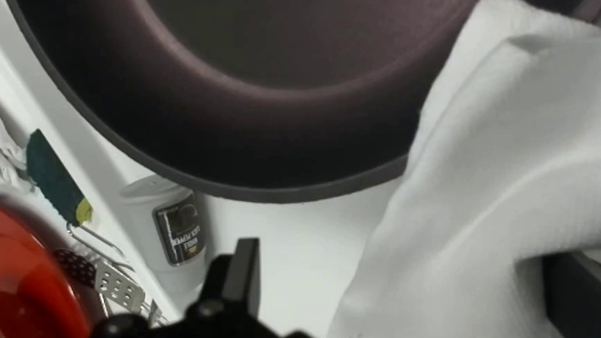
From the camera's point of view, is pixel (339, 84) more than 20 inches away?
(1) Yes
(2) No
2
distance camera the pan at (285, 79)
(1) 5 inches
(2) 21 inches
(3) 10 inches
3
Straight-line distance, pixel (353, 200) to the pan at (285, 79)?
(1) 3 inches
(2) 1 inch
1
